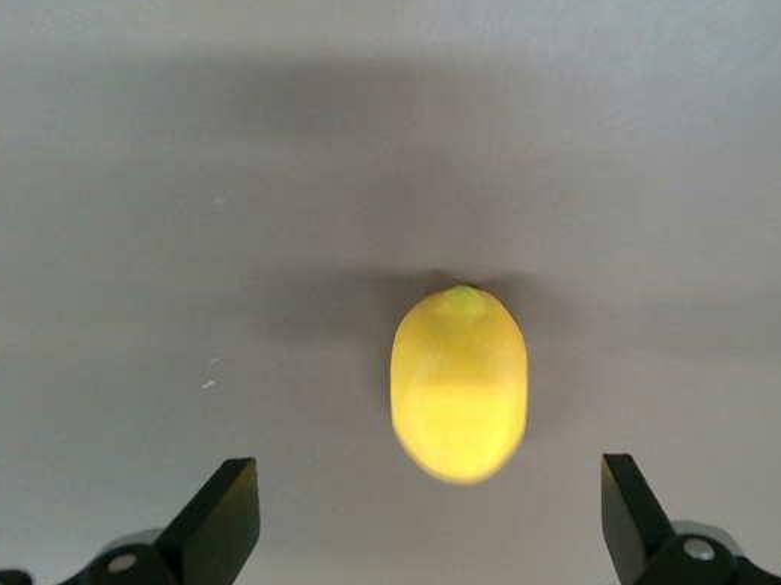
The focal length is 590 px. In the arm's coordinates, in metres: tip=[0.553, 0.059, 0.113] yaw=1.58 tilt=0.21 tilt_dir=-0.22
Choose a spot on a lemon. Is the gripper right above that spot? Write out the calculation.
Lemon: at (459, 356)
Going straight down, the gripper lands at: (446, 355)
Gap right in the image ≈ 0.005 m
Gap up in the image ≈ -0.001 m
Image right, in the arm's axes = (cos(yaw), sin(yaw)) = (cos(1.58), sin(1.58)) = (-0.009, 1.000)
Image up, in the arm's axes = (-sin(yaw), cos(yaw)) = (-1.000, -0.009)
Move = gap right × image right + gap up × image up = 0.005 × (-0.009, 1.000) + (-0.001) × (-1.000, -0.009) = (0.001, 0.005) m
New position = tip + move = (0.553, 0.059) + (0.001, 0.005) = (0.554, 0.064) m
Length of the move = √(0.001² + 0.005²) = 0.005 m
Lined up (within 0.02 m)? 0.005 < 0.02, so yes
